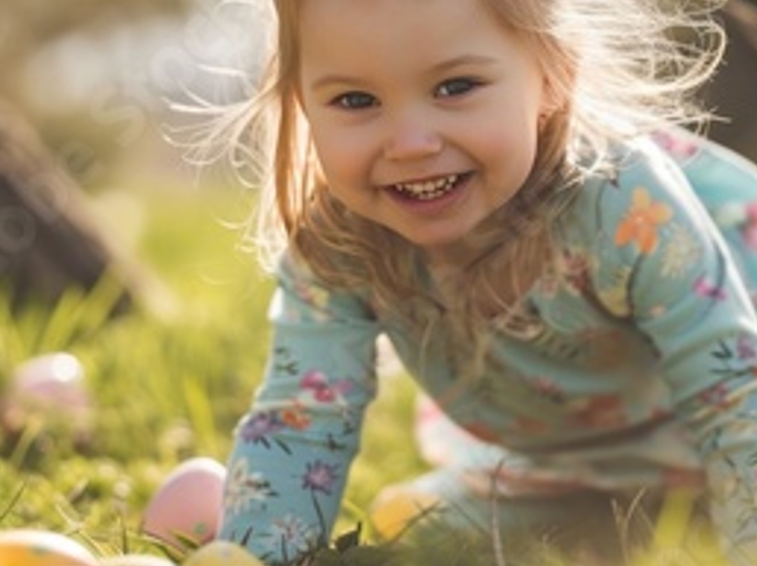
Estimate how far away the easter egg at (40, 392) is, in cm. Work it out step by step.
Endpoints: (0, 404), (90, 404)
Real span ≈ 16.3 cm
Span in the image = 90 - 0 = 90 px
Focal length ≈ 1840 px
Depth = focal length × real span / span in the image = 1840 × 16.3 / 90 = 333.2 cm
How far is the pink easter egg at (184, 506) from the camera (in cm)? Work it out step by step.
Endpoints: (195, 458), (195, 545)
Real span ≈ 11.8 cm
Span in the image = 545 - 458 = 87 px
Depth = focal length × real span / span in the image = 1840 × 11.8 / 87 = 249.6 cm
